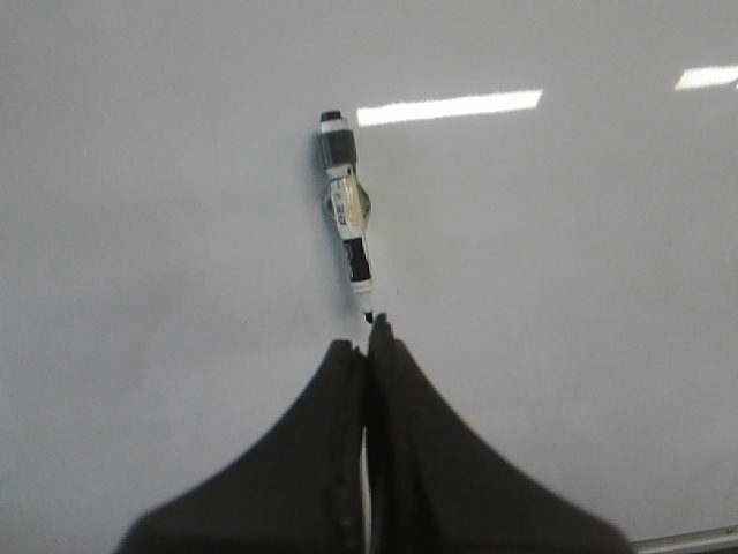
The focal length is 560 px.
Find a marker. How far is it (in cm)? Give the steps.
Location: (347, 199)
Endpoints: (336, 111), (359, 303)
Apparent size = √((359 − 336)² + (303 − 111)²) = 193 px
Real size ≈ 12.3 cm
Depth = focal length × real size ÷ apparent size = 560 × 12.3 ÷ 193 = 35.7 cm
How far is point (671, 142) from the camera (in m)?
0.39
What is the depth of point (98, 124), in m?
0.36
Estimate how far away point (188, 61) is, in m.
0.36
